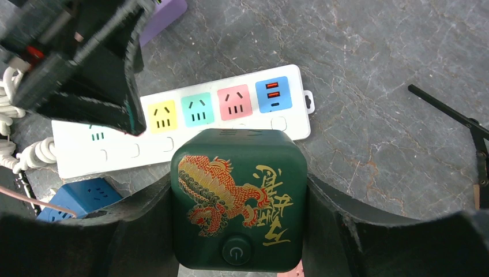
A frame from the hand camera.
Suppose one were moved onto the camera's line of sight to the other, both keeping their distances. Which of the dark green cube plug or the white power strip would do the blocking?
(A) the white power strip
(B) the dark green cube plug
B

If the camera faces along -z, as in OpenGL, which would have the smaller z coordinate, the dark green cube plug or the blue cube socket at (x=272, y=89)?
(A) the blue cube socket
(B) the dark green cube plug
A

